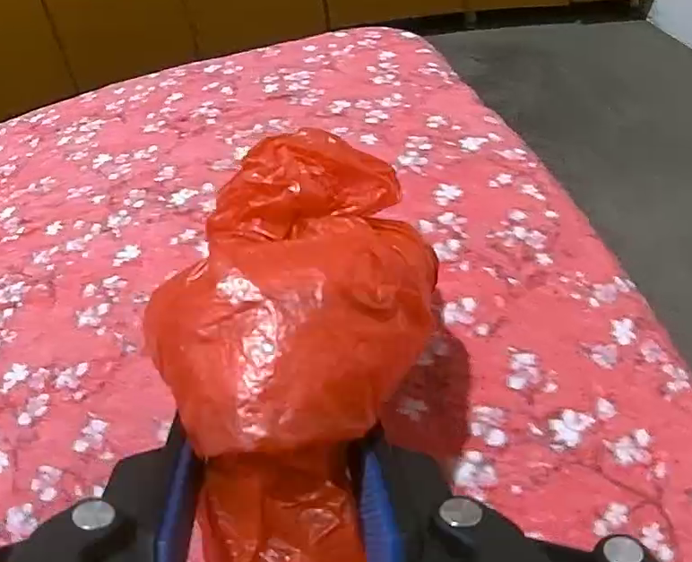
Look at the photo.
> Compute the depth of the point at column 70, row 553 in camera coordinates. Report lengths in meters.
0.062 m.
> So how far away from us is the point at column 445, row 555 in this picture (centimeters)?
7.3 cm.
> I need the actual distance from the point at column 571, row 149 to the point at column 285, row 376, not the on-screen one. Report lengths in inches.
45.5 in.
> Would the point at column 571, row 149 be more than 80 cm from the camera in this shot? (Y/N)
Y.
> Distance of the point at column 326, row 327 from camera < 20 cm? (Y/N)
Y.
